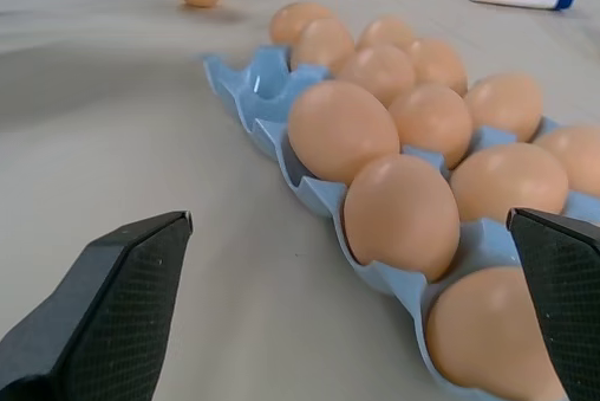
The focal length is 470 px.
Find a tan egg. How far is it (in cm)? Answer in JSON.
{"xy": [504, 101], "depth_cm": 24.1}
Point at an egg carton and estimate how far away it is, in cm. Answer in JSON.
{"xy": [262, 109], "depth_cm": 24.6}
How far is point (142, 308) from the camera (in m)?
0.08
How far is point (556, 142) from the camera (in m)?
0.21
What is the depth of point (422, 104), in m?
0.21
